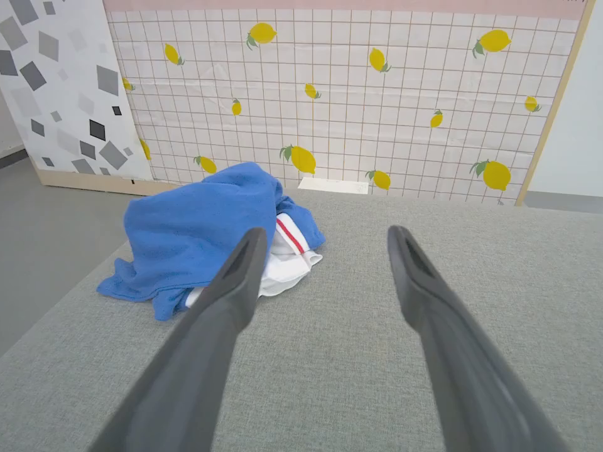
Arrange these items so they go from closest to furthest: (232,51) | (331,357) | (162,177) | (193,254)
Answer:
(331,357) → (193,254) → (232,51) → (162,177)

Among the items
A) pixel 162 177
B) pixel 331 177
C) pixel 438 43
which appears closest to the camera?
pixel 438 43

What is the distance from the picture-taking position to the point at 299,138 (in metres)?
0.935

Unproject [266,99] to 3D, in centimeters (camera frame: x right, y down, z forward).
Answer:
(-10.2, -37.3, 88.8)

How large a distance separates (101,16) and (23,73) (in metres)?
0.403

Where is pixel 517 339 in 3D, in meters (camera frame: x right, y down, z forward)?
(0.174, 0.092, 0.238)

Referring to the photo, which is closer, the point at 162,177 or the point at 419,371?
the point at 419,371

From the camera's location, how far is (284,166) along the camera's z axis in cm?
100.2

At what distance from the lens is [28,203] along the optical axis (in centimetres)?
120.8

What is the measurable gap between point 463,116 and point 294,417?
0.854 metres

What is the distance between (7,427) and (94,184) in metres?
1.219

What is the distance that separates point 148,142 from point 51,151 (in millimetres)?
450

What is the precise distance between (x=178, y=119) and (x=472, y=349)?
42.58 inches

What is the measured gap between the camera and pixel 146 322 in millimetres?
280

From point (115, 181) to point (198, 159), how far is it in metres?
0.392

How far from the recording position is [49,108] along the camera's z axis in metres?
1.059

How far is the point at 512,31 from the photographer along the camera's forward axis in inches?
26.41

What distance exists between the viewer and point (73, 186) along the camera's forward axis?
4.132ft

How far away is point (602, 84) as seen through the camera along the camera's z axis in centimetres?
81.5

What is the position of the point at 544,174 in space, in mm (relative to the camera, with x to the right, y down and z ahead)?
(837, -178, 994)

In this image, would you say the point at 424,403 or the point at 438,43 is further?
the point at 438,43

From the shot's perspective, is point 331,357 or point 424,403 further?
point 331,357

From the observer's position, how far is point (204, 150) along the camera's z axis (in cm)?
102.9
